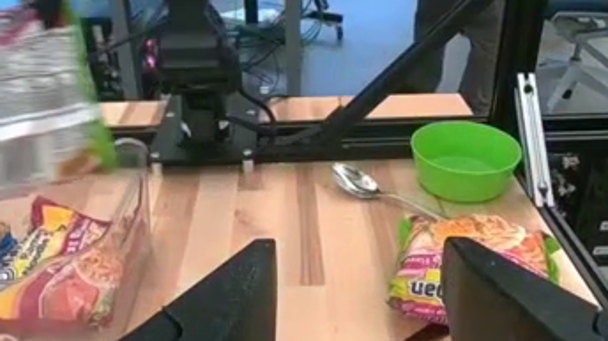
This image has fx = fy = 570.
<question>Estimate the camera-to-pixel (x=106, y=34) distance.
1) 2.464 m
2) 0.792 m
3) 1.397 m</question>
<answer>1</answer>
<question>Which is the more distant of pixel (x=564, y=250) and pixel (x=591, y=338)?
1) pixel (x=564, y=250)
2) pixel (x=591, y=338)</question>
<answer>1</answer>
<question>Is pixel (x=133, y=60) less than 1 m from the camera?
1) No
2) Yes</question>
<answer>1</answer>
